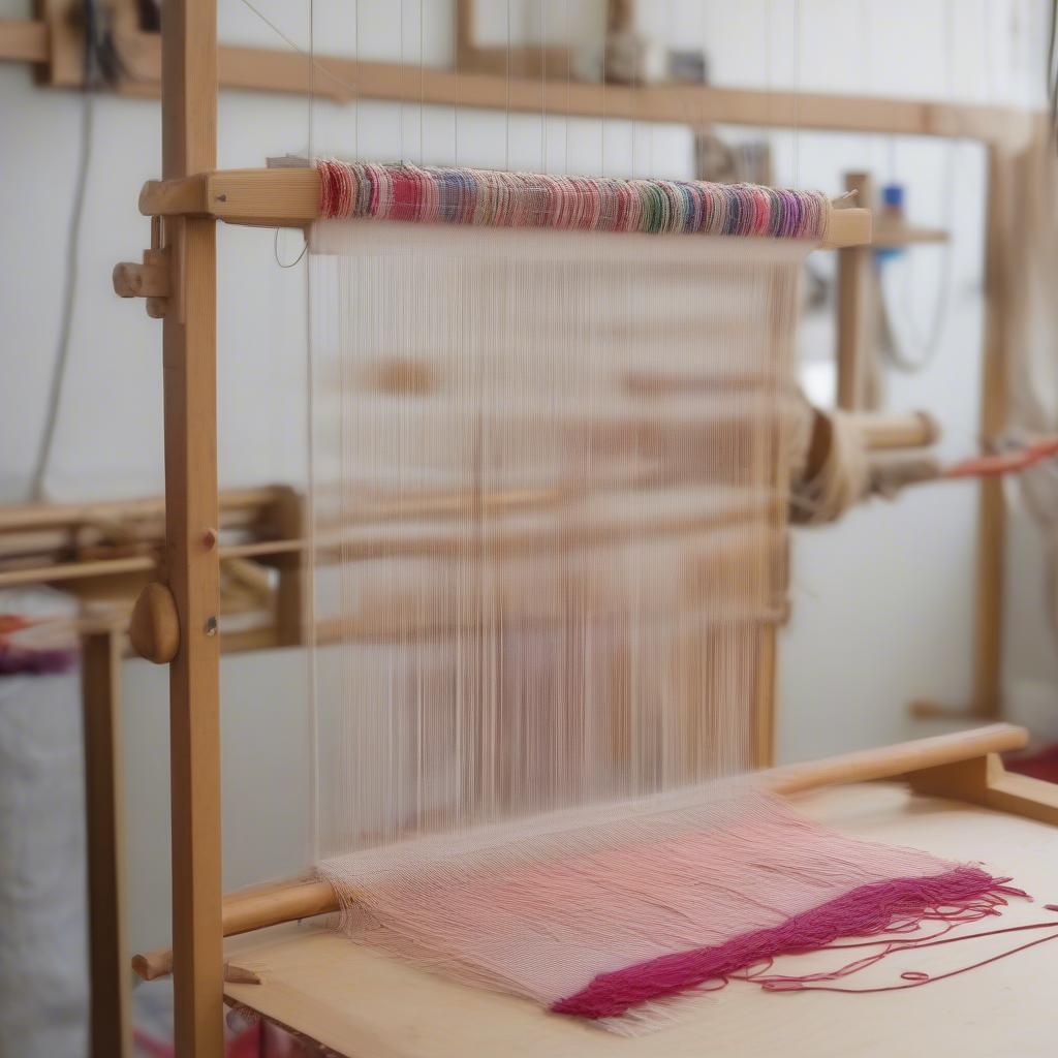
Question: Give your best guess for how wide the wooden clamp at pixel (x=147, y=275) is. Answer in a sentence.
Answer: The estimated width of the wooden clamp at pixel (x=147, y=275) is 0.05 metres.

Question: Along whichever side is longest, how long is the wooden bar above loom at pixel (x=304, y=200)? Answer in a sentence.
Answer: At full length, the wooden bar above loom at pixel (x=304, y=200) measures close to 0.61 metres.

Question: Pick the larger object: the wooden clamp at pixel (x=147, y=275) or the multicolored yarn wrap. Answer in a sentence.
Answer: The bigger of the two, the wooden clamp at pixel (x=147, y=275) or the multicolored yarn wrap, is the multicolored yarn wrap.

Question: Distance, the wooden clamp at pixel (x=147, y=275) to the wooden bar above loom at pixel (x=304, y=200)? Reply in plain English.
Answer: Straight-line distance, the wooden clamp at pixel (x=147, y=275) to the wooden bar above loom at pixel (x=304, y=200): 0.15 metres.

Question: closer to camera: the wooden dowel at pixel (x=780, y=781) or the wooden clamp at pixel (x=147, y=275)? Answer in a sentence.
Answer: Weighing the wooden dowel at pixel (x=780, y=781) against the wooden clamp at pixel (x=147, y=275) for camera distance, the nearer is the wooden clamp.

